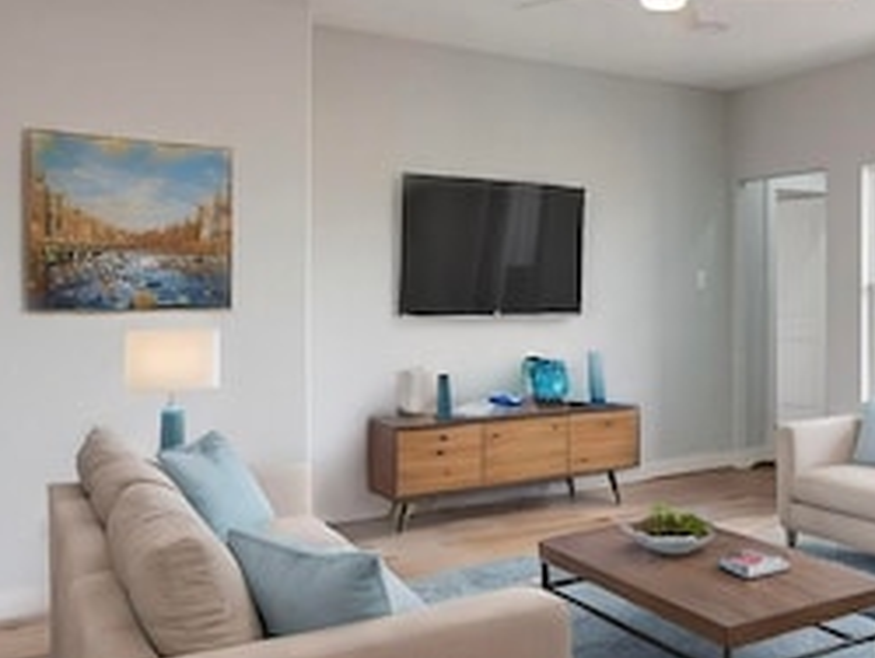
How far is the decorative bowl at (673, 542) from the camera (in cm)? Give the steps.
Edges: (623, 532), (711, 540)
Real size ~ 31.2 cm
Apparent size = sqrt((711 - 623)**2 + (540 - 532)**2) = 88 px
Focal length ~ 960 px
Distance from the camera = focal length * real size / apparent size = 960 * 31.2 / 88 = 340.4 cm
